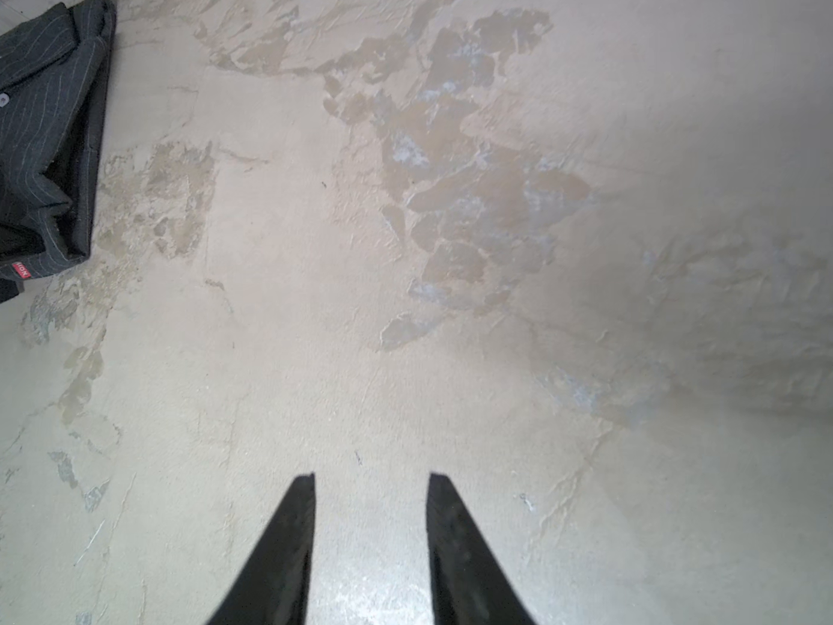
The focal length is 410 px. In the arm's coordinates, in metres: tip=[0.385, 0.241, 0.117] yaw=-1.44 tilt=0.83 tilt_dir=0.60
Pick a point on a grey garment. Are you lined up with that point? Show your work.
Grey garment: pixel (23, 119)
Spot straight below the gripper: (463, 447)
Gap right in the image ≈ -0.342 m
Gap up in the image ≈ 0.225 m
Image right, in the arm's axes = (cos(yaw), sin(yaw)) = (cos(-1.44), sin(-1.44)) = (0.130, -0.991)
Image up, in the arm's axes = (-sin(yaw), cos(yaw)) = (0.991, 0.130)
Move = gap right · image right + gap up · image up = -0.342 · (0.130, -0.991) + 0.225 · (0.991, 0.130) = (0.179, 0.368) m
Goal = tip + move = (0.385, 0.241) + (0.179, 0.368) = (0.564, 0.609) m
Distance to move = √(0.179² + 0.368²) = 0.409 m
Lined up (within 0.02 m)? 0.409 ≥ 0.02, so no
